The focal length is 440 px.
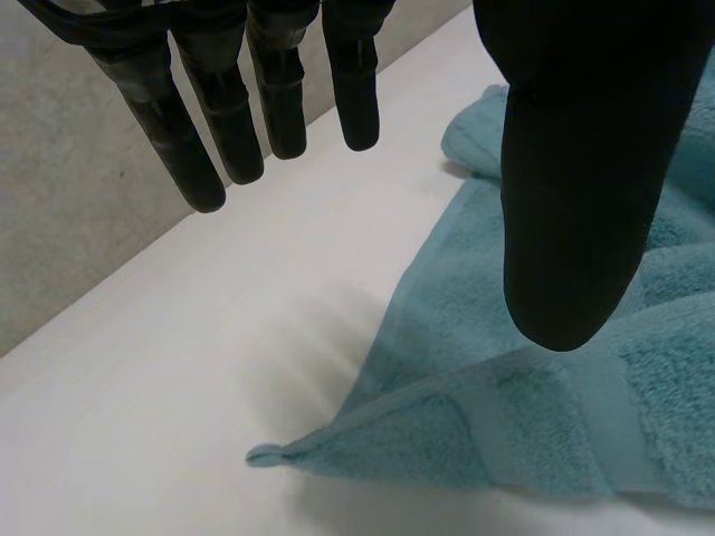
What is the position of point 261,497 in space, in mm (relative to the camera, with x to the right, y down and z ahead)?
(-63, 147, 283)

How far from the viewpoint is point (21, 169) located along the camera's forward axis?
21.58 inches

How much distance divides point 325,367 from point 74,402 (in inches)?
10.97

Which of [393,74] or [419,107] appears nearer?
[419,107]

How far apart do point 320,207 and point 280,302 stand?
0.474ft

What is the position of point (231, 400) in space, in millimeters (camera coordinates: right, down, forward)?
(-103, 105, 355)

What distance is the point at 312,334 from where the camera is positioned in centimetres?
36.3

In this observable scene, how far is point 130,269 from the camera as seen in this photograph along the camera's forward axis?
24.05 inches

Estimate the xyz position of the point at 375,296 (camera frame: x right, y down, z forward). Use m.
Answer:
(0.014, 0.020, 0.359)

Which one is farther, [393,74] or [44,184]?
[393,74]

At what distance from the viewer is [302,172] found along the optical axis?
0.598 m

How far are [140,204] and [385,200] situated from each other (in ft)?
1.260

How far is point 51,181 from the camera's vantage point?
0.568 meters

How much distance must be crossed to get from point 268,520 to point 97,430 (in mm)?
214

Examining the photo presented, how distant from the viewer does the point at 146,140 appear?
61.2cm

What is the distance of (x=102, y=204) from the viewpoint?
60.5 cm

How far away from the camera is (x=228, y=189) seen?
66.8 centimetres

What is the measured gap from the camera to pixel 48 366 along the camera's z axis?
501 millimetres

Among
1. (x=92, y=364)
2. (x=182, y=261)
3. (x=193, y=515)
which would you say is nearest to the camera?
(x=193, y=515)

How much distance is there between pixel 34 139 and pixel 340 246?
430 mm

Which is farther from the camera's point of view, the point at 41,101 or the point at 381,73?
the point at 381,73

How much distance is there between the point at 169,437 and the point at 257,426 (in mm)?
88

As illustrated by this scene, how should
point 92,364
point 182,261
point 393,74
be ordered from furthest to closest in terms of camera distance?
1. point 393,74
2. point 182,261
3. point 92,364
